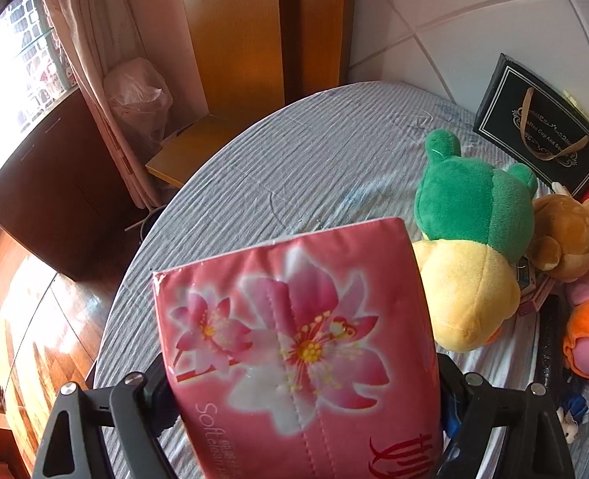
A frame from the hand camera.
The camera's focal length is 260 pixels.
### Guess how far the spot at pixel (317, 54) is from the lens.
Around 45.6cm.

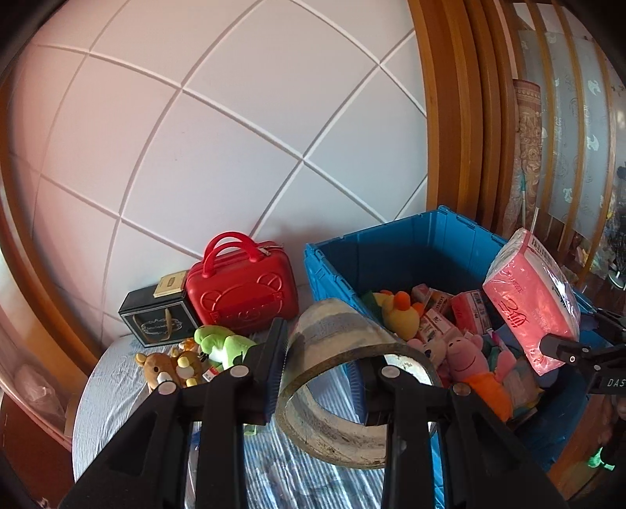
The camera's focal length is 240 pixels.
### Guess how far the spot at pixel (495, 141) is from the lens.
Around 62.7cm.

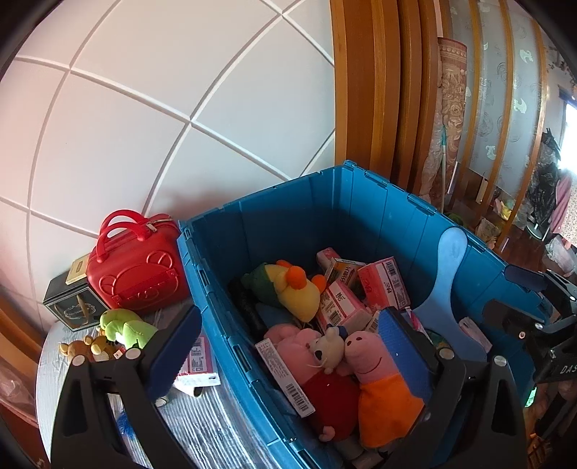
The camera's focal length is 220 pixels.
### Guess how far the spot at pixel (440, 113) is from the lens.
Around 71.3cm.

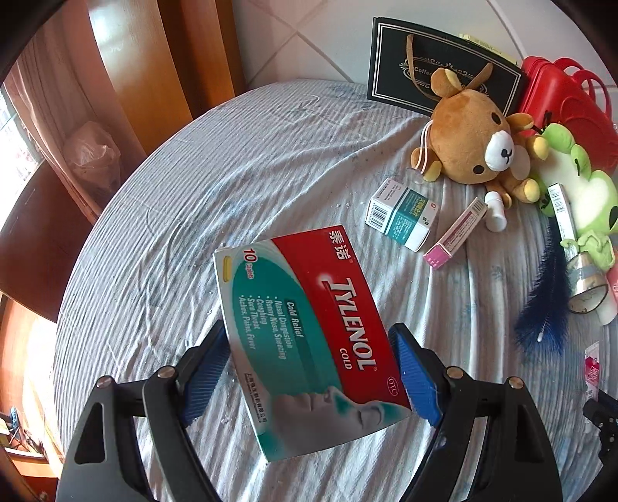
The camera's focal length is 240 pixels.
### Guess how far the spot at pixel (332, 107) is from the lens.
Around 35.1cm.

